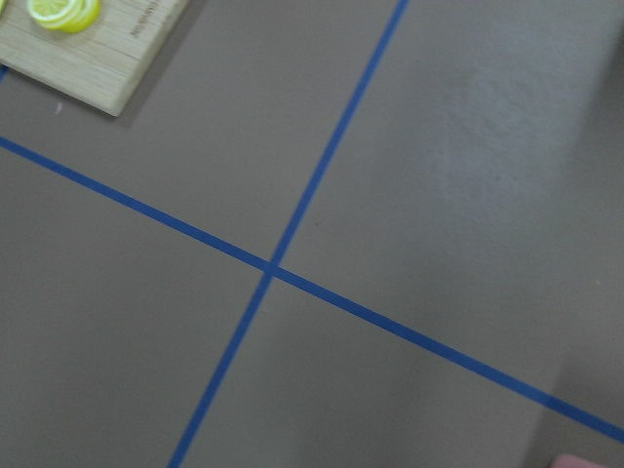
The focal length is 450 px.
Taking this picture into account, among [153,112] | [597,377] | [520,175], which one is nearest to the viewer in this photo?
[597,377]

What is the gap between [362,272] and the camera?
41.2 cm

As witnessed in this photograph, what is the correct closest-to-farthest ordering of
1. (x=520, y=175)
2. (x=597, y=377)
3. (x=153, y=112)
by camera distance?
1. (x=597, y=377)
2. (x=520, y=175)
3. (x=153, y=112)

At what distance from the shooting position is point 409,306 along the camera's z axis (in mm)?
399

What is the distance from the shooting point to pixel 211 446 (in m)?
0.394

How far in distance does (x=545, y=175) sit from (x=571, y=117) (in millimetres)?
63

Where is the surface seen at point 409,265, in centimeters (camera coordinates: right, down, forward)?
(8.7, 3.0, 40.7)

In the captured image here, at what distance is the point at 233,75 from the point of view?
0.477 metres

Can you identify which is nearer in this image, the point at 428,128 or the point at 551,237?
the point at 551,237

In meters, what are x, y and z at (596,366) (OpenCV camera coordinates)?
(0.232, 0.110, 0.369)

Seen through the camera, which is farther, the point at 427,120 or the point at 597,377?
the point at 427,120

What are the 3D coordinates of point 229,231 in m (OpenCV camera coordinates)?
(-0.081, -0.001, 0.438)

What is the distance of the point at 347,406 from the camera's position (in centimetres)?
38.7

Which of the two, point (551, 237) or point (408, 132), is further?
point (408, 132)

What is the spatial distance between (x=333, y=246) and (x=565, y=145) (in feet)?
0.760

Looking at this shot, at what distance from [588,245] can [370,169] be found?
0.202 m

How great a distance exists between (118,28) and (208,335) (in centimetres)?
34.8

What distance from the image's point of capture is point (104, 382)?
419 mm

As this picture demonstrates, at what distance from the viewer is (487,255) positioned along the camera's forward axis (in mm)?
401

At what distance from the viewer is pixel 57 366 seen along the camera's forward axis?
1.409 feet

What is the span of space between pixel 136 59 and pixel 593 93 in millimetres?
457

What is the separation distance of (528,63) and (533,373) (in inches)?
11.36

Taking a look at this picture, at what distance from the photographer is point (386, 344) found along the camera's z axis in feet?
1.294
